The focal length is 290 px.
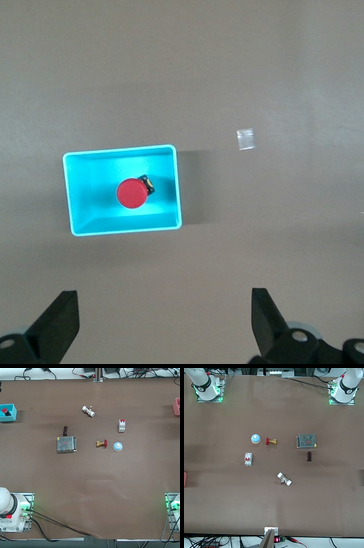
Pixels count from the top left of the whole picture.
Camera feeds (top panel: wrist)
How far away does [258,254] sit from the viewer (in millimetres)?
448

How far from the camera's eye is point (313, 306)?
45.2 cm

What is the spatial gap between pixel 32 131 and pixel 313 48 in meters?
0.432

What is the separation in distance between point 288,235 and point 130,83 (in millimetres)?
328

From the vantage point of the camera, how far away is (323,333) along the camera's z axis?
455 millimetres

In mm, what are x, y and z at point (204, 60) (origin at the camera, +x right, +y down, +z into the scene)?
(33, -177, 427)

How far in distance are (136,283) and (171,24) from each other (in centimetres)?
39.0

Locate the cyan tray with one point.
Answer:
(171, 189)

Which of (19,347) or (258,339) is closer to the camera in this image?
(19,347)

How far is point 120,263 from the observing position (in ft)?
1.488

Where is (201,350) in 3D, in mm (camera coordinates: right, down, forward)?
(32, 268, 461)

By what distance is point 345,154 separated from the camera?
43.4cm

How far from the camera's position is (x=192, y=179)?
441 millimetres

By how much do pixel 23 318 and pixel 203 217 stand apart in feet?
1.075

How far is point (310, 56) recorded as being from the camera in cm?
42.4

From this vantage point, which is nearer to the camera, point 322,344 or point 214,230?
point 322,344

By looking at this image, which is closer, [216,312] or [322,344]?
[322,344]

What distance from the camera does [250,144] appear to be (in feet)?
1.429
